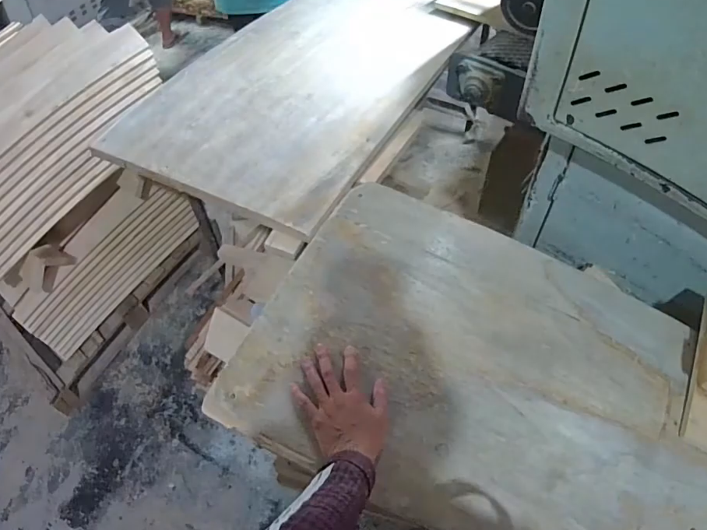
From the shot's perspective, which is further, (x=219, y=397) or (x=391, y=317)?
(x=391, y=317)

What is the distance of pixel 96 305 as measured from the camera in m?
1.374

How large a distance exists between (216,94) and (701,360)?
1.069m

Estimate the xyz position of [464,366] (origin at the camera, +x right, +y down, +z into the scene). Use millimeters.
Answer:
(155, 141, 647)

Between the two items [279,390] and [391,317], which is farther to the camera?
[391,317]

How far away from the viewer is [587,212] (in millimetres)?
839

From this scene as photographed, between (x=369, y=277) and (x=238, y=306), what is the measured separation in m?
0.352

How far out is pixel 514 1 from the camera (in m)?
0.833

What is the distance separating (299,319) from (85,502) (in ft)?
3.882

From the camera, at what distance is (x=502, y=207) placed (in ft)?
4.824

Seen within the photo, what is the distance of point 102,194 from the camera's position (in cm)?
131.0

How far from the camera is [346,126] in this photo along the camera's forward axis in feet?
3.017

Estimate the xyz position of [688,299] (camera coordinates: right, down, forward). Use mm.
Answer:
(651, 51, 771)

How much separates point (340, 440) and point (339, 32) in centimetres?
102.2

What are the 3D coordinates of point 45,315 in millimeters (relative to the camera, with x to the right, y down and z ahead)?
(-916, 124, 1205)

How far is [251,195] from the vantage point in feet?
2.613

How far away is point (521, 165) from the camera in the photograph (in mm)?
1327

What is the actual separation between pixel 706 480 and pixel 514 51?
1.031 m

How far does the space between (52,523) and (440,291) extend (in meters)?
1.477

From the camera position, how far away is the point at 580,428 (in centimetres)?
59.0
